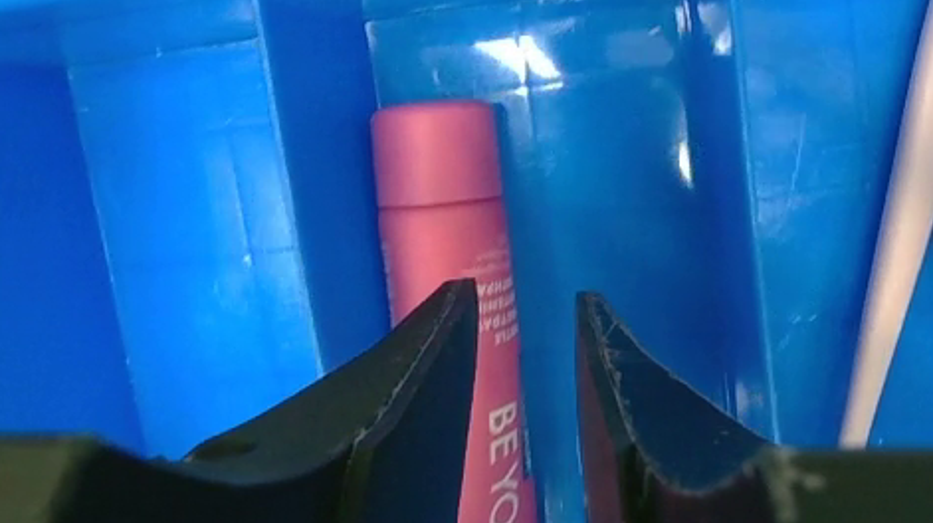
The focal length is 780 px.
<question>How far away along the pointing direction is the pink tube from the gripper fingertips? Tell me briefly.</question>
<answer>Approx. 1.0 inches.</answer>
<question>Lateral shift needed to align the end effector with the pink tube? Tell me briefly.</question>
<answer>Best guess: 0.7 inches to the left.</answer>
